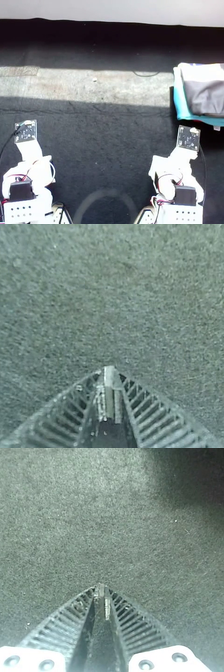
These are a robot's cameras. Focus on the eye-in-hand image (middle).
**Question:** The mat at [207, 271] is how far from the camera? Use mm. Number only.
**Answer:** 136

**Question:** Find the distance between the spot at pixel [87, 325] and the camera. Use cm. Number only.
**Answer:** 13.7

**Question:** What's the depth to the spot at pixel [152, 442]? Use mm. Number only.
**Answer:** 92

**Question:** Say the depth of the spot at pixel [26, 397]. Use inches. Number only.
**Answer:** 5.4

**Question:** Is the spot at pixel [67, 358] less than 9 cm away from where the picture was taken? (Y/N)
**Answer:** N

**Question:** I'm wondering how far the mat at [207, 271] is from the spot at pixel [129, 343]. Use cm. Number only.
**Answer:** 4.5

